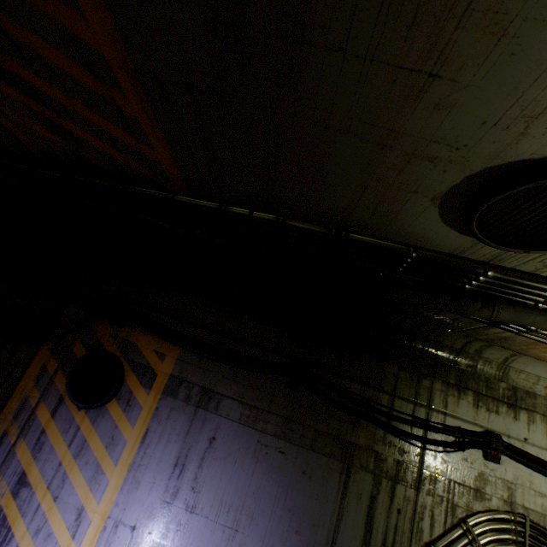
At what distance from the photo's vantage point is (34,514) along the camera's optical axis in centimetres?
363

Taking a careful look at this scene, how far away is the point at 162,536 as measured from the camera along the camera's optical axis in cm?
359

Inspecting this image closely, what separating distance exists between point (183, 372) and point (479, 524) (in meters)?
4.60

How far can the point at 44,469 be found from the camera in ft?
12.4

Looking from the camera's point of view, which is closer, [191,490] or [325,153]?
[325,153]

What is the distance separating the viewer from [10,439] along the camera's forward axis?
390 cm

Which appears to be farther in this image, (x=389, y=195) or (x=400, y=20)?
(x=389, y=195)

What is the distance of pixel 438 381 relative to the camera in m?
4.30

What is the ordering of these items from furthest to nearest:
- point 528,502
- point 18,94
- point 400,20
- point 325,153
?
point 528,502 → point 18,94 → point 325,153 → point 400,20

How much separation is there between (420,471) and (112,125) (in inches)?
220

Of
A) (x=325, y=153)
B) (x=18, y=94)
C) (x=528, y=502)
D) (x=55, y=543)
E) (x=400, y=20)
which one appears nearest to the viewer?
(x=400, y=20)

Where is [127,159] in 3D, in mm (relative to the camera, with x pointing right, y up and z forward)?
(-1452, 1137, 2725)

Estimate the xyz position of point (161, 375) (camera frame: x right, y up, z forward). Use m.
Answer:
(-1.74, -1.58, 4.22)

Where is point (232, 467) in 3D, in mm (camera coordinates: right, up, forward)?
(-585, -2730, 3857)

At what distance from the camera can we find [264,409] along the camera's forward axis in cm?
411

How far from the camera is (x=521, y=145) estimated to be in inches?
54.2

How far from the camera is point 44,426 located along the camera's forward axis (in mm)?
3963

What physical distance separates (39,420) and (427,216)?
5.58 m

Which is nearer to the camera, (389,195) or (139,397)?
(389,195)

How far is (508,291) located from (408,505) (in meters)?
3.33

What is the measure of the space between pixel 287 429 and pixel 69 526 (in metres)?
3.09

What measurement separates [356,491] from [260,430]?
1.55 metres

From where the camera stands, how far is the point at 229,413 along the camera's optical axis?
4078 millimetres
